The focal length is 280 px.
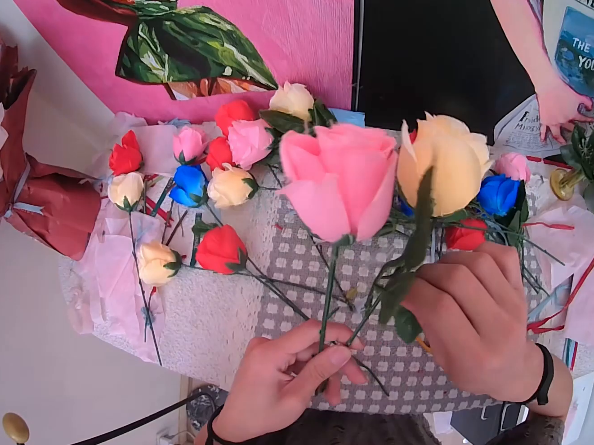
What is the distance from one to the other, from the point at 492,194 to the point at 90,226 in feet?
2.09

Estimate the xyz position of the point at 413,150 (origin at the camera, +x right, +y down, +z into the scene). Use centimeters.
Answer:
(6.2, -3.8, 13.5)

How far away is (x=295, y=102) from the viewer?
29.5cm

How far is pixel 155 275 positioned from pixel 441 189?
0.34 m

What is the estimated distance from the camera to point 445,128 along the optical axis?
12.3 centimetres

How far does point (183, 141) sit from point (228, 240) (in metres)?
0.18

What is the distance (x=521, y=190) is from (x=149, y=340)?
54.9cm

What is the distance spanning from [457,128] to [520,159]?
0.980ft

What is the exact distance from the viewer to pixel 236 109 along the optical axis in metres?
0.34

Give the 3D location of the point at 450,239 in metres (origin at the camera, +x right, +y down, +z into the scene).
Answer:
(0.187, 0.022, 0.303)

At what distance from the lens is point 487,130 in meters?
0.35

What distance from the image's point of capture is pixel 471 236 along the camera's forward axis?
0.29m

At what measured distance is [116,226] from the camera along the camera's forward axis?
373mm

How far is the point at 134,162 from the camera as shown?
1.248 ft

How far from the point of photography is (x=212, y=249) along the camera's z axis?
12.05 inches

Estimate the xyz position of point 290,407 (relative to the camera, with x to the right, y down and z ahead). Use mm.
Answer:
(-5, 134, 167)

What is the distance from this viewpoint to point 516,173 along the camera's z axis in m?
0.29

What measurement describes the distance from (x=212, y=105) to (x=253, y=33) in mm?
163
